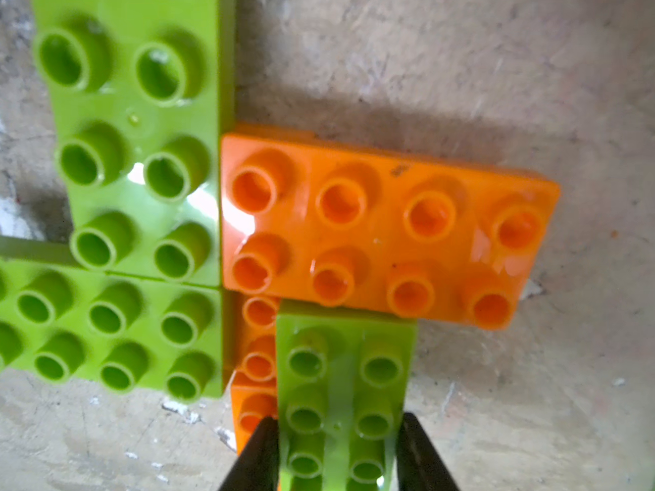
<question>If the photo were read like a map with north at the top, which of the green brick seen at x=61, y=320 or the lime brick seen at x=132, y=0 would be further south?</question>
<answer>The green brick</answer>
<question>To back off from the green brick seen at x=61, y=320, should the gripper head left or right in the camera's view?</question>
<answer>Right</answer>
